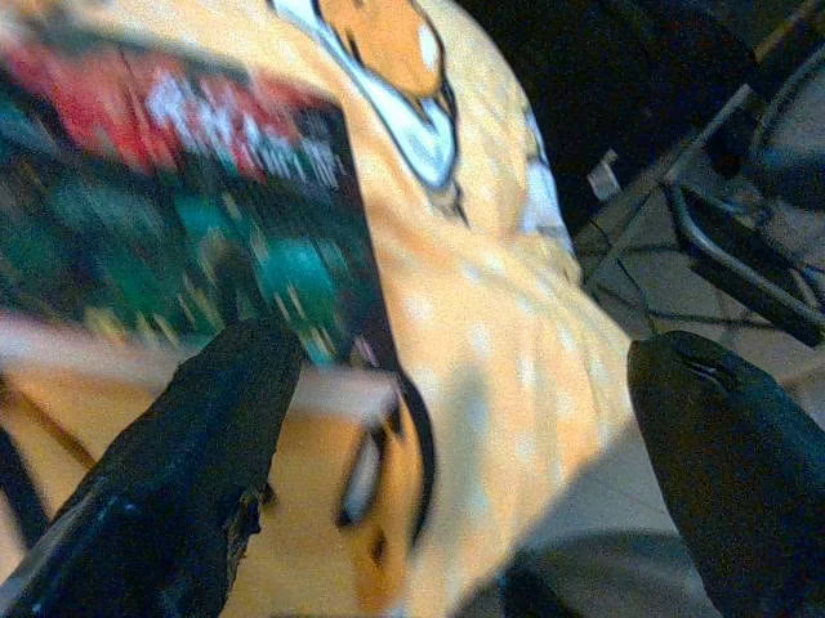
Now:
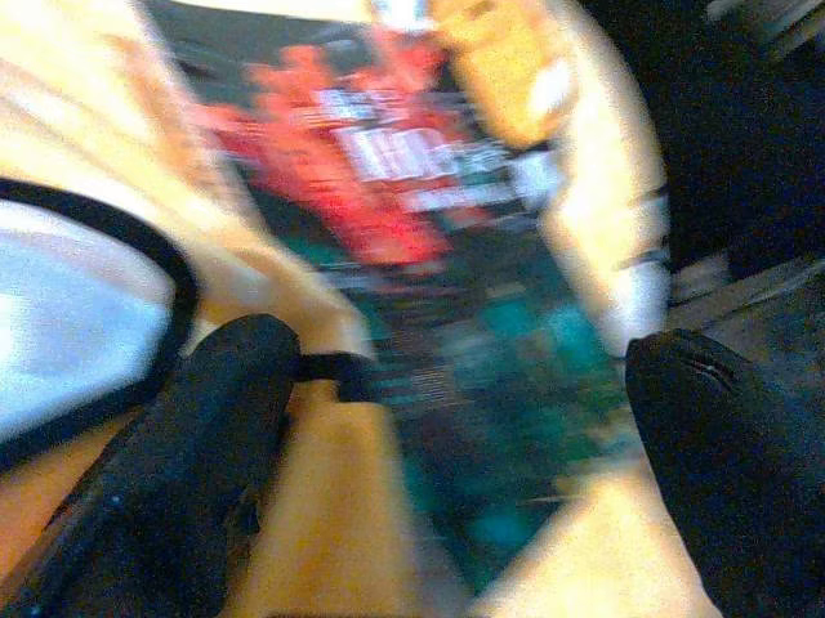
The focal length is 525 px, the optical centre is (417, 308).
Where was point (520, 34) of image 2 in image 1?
out of view
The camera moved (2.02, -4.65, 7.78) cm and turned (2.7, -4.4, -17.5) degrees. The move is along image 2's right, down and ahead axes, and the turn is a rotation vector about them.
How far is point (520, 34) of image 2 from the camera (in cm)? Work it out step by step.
Same point in image 1: out of view, so can't triangulate
Depth ≈ 32.3 cm
